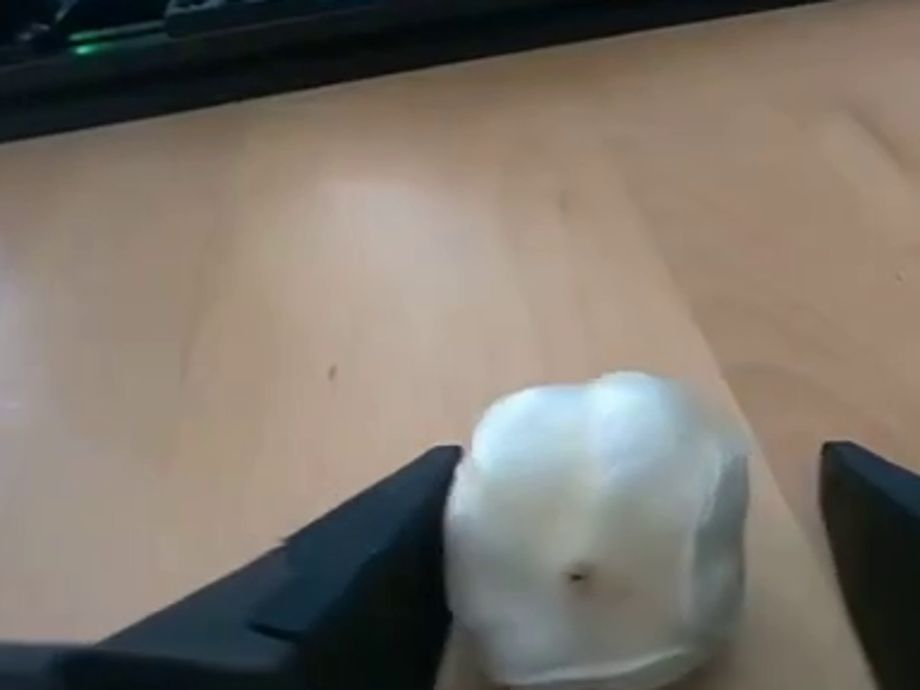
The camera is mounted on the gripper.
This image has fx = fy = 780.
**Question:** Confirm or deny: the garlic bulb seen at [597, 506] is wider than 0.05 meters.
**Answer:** No

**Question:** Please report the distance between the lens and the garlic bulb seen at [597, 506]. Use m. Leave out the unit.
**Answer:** 0.080

